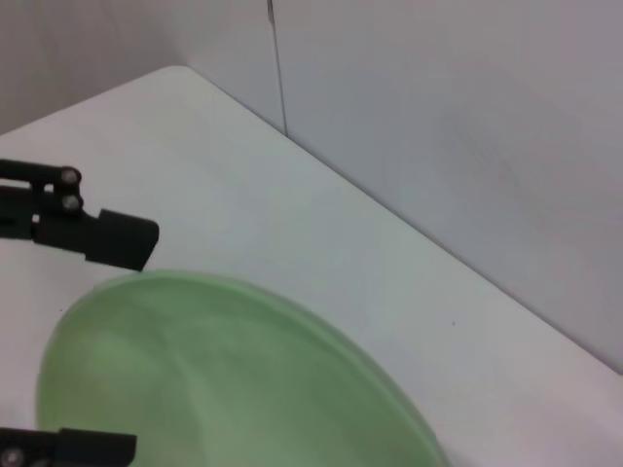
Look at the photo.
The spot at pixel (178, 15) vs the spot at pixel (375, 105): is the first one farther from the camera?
Yes.
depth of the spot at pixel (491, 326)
Somewhere near 42.3cm.
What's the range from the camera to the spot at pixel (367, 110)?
Depth: 45.6cm.
